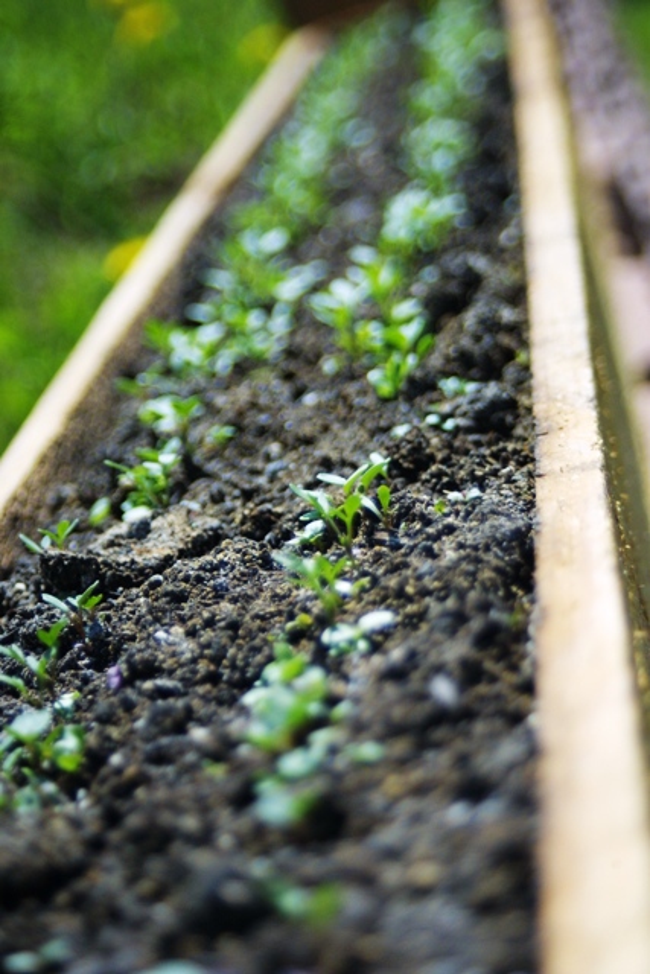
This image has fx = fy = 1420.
Operator: Which is further into the scene, the green seedling sprout at (347, 506) or the green leafy plant at (285, 703)?
Robot: the green seedling sprout
Operator: Measure the green leafy plant at (285, 703) to the green seedling sprout at (347, 506), straight line. (in m)
Robot: ~0.112 meters
Operator: the spot at (309, 760) or the spot at (67, 429) nearer to camera
Robot: the spot at (309, 760)
Operator: In this picture, how far from the camera is the spot at (474, 585) in m?
Robot: ~0.488 meters
